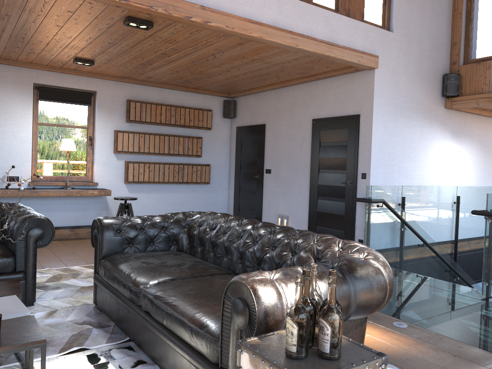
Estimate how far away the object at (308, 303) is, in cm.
160.2
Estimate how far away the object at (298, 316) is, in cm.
151.0
